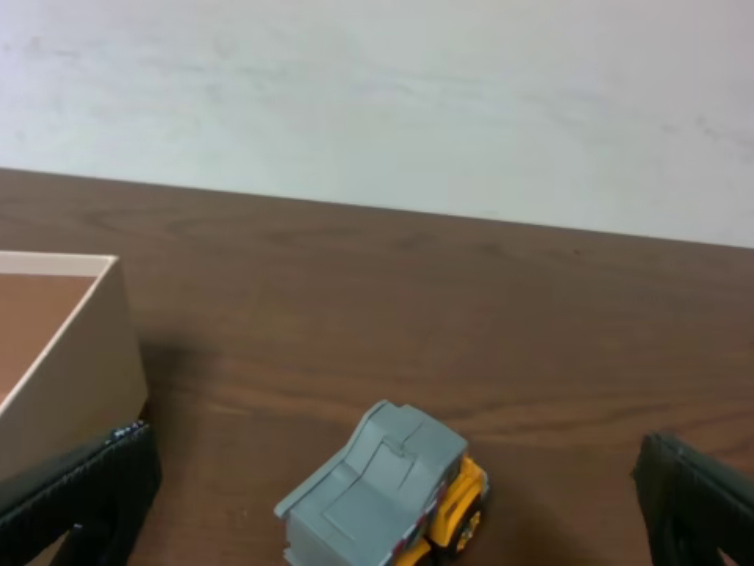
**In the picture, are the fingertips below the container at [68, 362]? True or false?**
true

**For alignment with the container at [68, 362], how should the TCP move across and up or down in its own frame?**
5.7 inches left; 2.2 inches down

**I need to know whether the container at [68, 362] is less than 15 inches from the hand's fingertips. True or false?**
true

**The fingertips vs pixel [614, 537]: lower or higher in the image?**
higher

